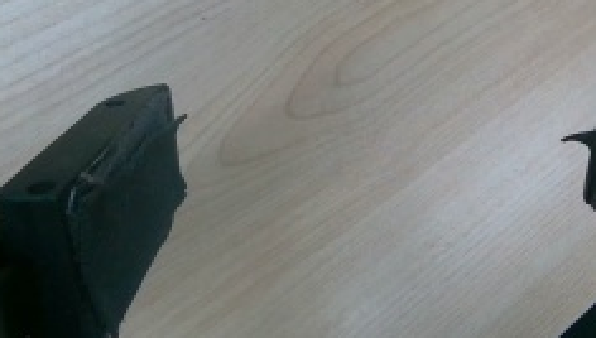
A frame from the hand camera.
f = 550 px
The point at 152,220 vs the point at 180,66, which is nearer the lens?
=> point at 152,220
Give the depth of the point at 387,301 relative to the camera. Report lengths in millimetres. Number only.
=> 200
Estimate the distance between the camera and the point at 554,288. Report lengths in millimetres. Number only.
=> 209
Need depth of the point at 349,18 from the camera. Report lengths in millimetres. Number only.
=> 204
